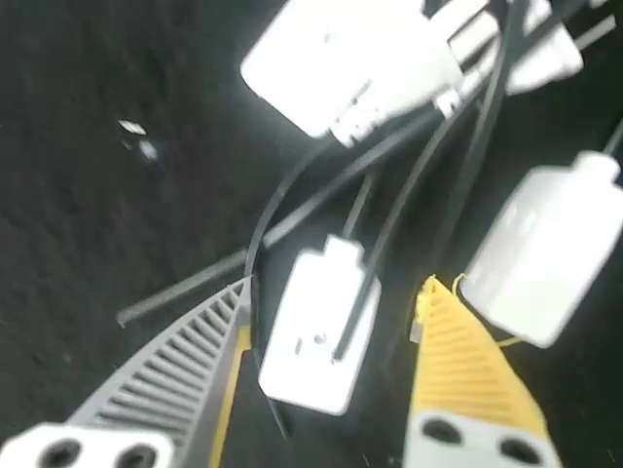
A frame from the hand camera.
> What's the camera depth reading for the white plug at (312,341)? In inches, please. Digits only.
5.4
